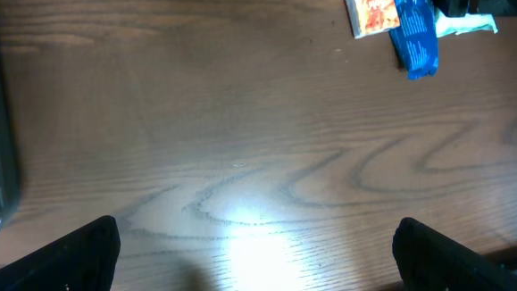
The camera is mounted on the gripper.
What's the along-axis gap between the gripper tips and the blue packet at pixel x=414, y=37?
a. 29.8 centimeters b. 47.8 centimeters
a
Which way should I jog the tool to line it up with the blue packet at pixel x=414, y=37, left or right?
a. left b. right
b
